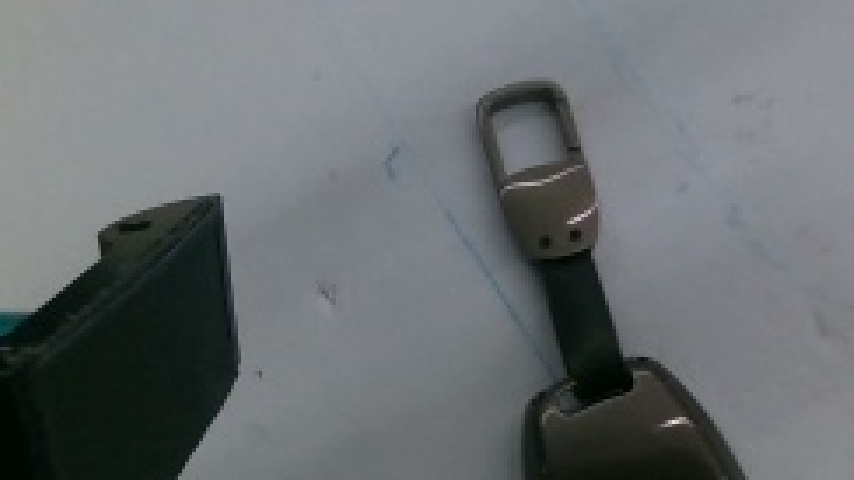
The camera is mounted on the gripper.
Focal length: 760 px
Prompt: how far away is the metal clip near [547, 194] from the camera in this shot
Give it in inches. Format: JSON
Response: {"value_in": 6.4}

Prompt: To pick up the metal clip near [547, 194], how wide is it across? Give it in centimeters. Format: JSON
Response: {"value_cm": 2.0}

